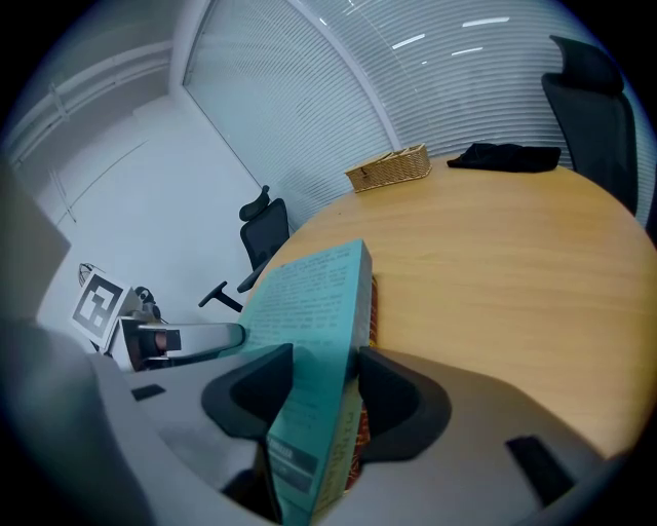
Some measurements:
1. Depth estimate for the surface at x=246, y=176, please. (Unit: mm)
approx. 1065mm
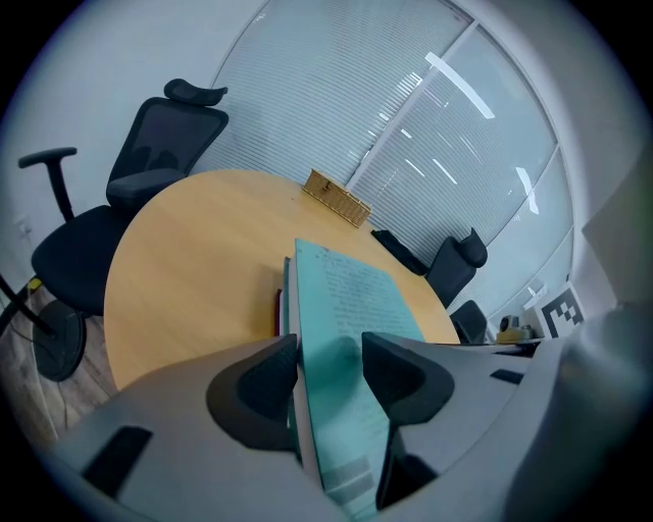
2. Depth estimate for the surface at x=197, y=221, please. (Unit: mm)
approx. 194mm
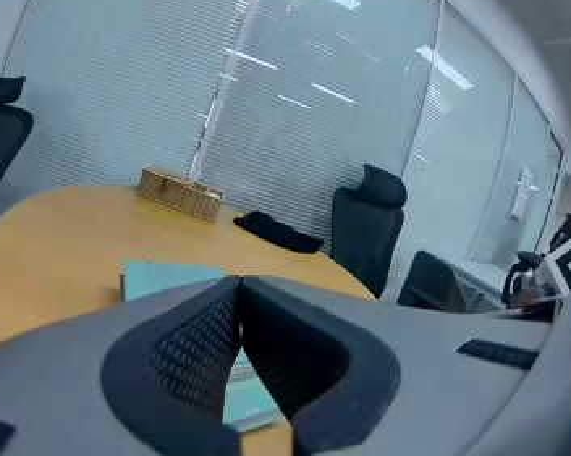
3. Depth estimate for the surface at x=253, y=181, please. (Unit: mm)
approx. 1074mm
